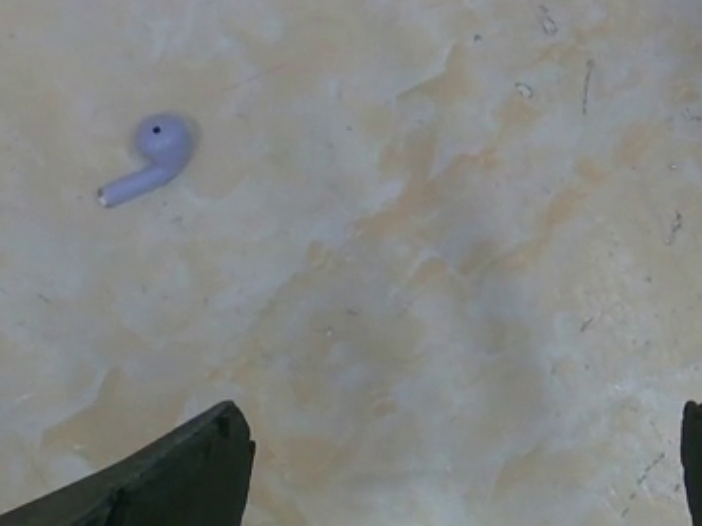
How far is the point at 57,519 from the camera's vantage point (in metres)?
0.09

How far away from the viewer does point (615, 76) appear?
0.832ft

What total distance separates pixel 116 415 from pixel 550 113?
16.7 cm

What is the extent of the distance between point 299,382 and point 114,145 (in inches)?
3.58

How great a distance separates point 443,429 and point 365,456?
1.02 inches

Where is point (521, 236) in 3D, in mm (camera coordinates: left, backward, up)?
(-56, -246, 9)

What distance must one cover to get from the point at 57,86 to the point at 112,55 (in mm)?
19

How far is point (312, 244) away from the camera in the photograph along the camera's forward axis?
0.24 m

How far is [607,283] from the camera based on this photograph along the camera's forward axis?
0.24 meters

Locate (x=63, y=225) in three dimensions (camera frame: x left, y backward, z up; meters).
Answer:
(0.084, -0.242, 0.011)

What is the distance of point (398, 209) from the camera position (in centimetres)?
24.6

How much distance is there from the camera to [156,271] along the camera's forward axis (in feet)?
0.79

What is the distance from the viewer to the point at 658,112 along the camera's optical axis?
9.95 inches

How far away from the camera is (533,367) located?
0.24 metres

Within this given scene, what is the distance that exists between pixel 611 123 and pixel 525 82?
0.03m

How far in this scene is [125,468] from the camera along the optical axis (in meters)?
0.11

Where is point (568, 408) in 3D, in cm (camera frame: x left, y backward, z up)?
(-7.1, -24.0, -4.7)

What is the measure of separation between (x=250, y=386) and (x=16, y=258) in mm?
78
